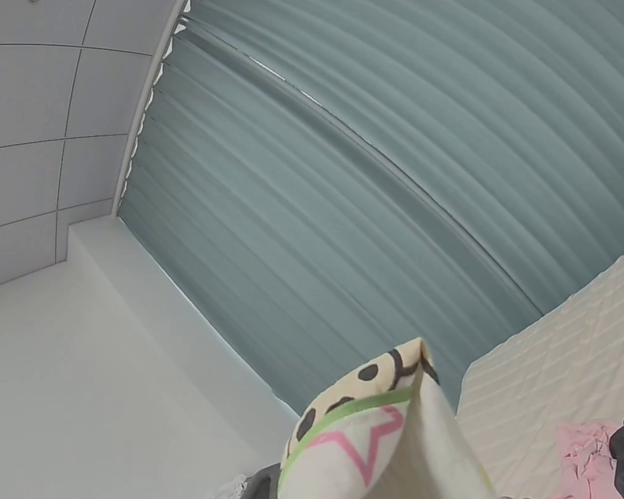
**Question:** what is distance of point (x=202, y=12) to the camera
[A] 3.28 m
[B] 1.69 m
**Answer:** [B]

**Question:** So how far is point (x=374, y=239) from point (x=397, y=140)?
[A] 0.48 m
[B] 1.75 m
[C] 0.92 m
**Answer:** [A]

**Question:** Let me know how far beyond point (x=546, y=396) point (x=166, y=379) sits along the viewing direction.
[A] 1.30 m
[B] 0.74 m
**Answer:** [A]

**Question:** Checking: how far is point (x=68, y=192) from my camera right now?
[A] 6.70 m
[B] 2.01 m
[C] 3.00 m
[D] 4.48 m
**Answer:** [B]

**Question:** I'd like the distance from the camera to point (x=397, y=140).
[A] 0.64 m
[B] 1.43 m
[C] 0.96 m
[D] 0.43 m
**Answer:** [B]

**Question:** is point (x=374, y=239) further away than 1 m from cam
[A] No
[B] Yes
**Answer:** [B]

